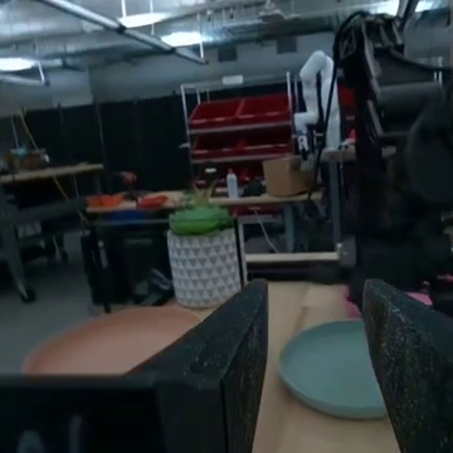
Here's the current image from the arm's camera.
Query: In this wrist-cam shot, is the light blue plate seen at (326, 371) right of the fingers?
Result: yes
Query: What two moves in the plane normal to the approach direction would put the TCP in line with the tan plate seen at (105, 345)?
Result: left by 0.23m and down by 0.24m
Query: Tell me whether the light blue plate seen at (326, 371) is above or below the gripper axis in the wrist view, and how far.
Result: down by 0.25m
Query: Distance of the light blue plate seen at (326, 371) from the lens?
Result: approximately 0.46m
